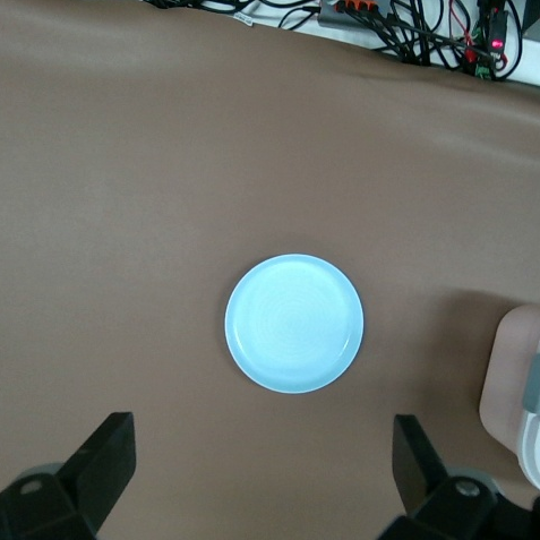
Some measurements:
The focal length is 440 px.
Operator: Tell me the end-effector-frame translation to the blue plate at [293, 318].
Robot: right 1.3 cm, down 3.8 cm and forward 43.3 cm
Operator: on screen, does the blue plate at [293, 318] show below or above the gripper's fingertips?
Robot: above
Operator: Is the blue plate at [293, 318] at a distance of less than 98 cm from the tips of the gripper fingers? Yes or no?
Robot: yes
